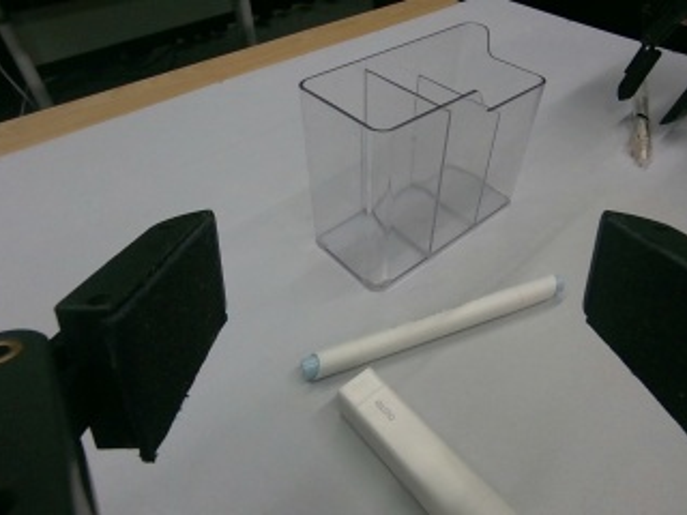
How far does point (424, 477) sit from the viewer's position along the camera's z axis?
17.3 cm

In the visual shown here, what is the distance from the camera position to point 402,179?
0.215m

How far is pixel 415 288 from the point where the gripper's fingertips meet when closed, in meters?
0.157

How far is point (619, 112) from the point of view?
1.283 feet

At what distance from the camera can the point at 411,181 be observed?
0.726ft

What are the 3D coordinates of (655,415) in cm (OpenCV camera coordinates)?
(14.4, 7.3, 20.4)

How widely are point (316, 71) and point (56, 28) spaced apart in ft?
4.661

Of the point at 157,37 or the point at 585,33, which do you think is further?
the point at 157,37

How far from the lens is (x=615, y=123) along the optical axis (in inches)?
14.91

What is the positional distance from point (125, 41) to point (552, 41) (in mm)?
1583

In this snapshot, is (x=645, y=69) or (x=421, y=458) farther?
(x=645, y=69)

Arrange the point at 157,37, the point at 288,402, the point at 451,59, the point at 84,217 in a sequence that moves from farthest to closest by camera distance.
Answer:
the point at 157,37 → the point at 84,217 → the point at 451,59 → the point at 288,402

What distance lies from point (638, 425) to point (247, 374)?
183 mm

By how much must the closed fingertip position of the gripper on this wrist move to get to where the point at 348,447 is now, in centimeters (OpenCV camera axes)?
(-1.4, 8.1, 9.2)

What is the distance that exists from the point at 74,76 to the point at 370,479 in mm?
2191

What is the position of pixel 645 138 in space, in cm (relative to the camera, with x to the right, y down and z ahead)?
(23.4, -9.2, 34.5)

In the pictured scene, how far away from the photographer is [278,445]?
0.674 feet

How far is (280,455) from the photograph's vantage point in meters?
0.202

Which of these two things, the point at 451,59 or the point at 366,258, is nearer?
the point at 366,258

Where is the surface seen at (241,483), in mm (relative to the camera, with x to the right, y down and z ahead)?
(-42, 94, 195)

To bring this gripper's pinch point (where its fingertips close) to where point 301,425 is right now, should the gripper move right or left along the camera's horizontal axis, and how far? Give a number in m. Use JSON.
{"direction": "left", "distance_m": 0.035}

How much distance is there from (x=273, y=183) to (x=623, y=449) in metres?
0.262

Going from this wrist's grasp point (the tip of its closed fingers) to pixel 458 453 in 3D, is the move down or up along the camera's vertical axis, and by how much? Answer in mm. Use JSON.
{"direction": "down", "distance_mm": 83}

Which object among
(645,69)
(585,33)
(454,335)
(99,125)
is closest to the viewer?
(454,335)

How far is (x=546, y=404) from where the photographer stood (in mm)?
211

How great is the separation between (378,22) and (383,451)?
1.809 ft

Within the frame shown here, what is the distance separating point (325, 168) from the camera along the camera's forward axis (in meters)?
0.238
